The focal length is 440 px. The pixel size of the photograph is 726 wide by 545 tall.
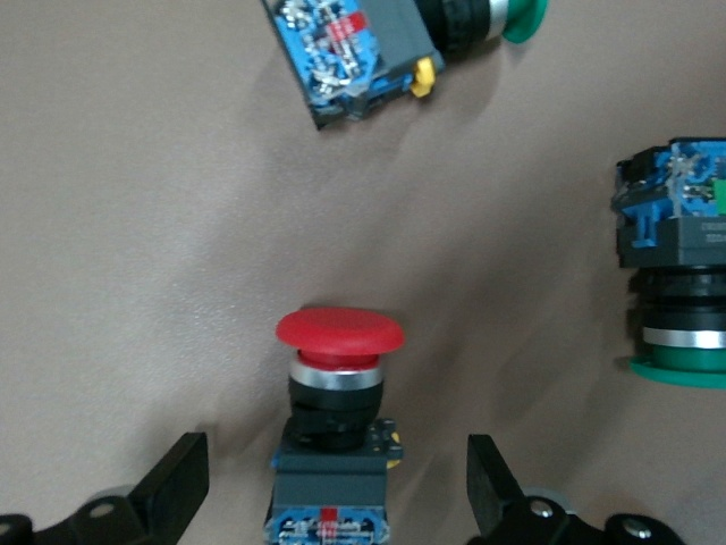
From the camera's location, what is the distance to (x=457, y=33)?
0.431 feet

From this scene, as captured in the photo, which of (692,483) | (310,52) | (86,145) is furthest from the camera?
(692,483)

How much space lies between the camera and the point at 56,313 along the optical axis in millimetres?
145

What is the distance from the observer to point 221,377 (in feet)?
0.493

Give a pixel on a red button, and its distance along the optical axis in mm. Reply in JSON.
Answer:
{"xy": [339, 421], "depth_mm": 126}

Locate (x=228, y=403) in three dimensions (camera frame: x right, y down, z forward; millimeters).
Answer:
(-47, 43, 151)

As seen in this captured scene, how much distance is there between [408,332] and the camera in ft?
0.511

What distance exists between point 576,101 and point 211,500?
192mm

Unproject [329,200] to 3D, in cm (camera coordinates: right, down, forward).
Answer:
(-1.3, -2.7, 15.2)

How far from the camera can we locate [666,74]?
6.33 inches

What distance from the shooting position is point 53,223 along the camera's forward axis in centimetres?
14.4

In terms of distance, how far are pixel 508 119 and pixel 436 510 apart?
14.3 cm

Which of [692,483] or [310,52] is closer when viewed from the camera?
[310,52]

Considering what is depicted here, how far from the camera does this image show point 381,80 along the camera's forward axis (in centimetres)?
12.9

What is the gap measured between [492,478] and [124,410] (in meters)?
0.121

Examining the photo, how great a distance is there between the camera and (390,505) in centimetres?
15.7

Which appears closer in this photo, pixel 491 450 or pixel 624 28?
pixel 491 450

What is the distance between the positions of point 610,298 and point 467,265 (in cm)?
5.6
